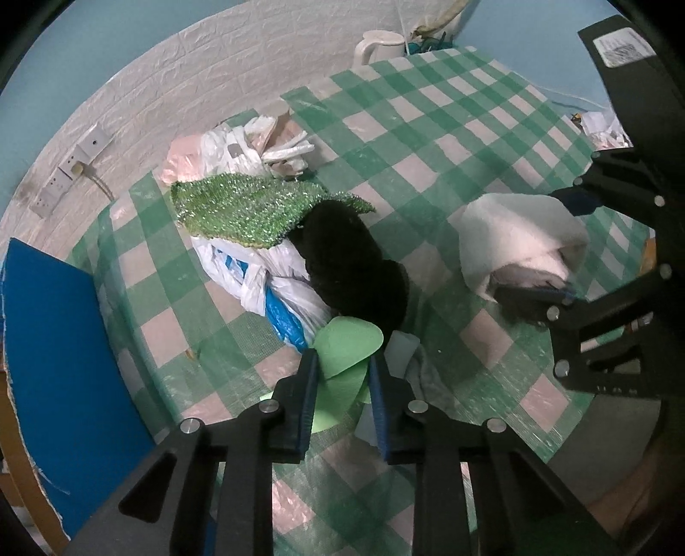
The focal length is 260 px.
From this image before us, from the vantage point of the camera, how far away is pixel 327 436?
0.145 metres

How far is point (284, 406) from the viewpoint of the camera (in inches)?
3.18

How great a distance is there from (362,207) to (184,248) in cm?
13.9

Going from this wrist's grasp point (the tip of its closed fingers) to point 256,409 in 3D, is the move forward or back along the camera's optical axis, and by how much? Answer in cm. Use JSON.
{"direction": "back", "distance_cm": 5.6}

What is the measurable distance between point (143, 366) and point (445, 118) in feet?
1.191

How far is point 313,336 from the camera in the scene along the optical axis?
0.146 meters

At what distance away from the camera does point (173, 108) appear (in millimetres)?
474

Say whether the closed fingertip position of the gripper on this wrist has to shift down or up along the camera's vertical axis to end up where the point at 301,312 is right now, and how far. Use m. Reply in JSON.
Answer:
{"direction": "up", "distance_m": 0.021}

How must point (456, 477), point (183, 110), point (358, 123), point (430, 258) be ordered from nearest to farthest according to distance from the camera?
point (456, 477) → point (430, 258) → point (358, 123) → point (183, 110)

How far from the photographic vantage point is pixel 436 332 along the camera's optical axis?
0.168m

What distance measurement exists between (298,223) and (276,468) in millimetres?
145

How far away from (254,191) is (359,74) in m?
0.215

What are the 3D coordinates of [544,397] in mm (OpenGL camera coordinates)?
(148, -79, -135)

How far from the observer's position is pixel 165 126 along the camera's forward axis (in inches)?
19.76

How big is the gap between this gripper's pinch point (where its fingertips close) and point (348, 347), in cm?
1.3

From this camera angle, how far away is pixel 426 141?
217 millimetres

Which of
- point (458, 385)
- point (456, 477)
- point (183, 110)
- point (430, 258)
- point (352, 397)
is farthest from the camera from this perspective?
point (183, 110)

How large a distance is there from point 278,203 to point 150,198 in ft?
0.544

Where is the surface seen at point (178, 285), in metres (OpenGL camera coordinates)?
(-0.119, 0.003, -0.168)

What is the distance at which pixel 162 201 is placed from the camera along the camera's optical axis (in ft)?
0.612

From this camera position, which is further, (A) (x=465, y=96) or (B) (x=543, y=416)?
(A) (x=465, y=96)

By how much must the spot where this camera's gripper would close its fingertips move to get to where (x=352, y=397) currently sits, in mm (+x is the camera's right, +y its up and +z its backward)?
(6, -17, 13)

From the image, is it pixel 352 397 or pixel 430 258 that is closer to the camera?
pixel 352 397

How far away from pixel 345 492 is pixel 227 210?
18.1 centimetres

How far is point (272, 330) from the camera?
166mm

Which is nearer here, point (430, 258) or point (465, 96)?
point (430, 258)

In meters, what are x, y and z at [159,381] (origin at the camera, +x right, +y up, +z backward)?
(-0.125, -0.064, -0.140)
